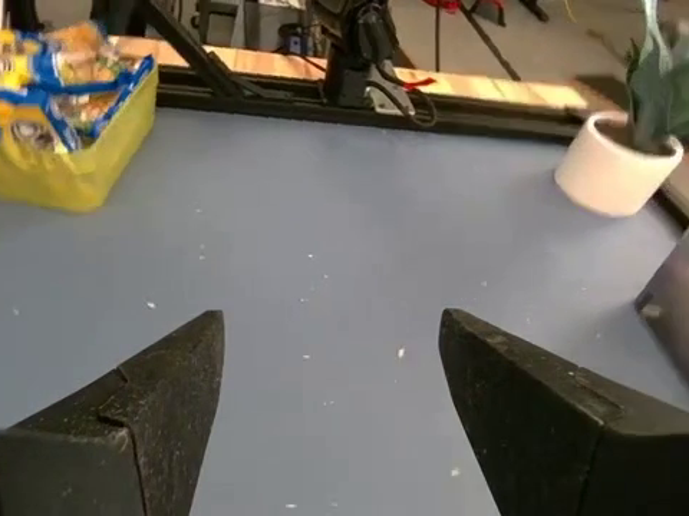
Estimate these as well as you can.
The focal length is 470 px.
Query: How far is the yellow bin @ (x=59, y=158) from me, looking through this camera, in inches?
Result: 13.0 inches.
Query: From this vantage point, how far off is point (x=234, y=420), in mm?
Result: 281 millimeters.
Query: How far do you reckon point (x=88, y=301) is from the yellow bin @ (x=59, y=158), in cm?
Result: 11.4 centimeters.
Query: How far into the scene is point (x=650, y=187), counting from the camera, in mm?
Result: 504 millimeters.
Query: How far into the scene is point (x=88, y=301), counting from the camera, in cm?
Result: 31.1 centimeters.
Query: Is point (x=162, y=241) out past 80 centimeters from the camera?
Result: No.
